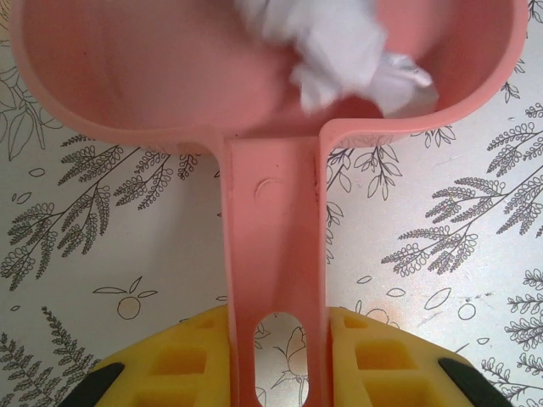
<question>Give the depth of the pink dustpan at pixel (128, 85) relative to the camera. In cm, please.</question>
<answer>Roughly 11.6 centimeters.</answer>
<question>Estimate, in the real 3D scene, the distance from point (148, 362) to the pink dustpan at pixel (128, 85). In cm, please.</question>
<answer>About 9.3 centimeters, straight-line.</answer>
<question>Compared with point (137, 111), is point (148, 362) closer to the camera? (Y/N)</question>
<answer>Y</answer>
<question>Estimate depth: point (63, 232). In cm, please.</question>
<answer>11.7 centimeters, roughly.</answer>
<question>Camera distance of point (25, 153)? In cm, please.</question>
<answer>About 11.7 centimeters.</answer>
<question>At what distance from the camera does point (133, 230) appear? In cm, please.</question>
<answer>Maybe 11.7 centimeters.</answer>
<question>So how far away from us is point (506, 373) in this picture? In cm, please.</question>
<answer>11.6 centimeters, roughly.</answer>
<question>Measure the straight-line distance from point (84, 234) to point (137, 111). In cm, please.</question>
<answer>About 4.8 centimeters, straight-line.</answer>
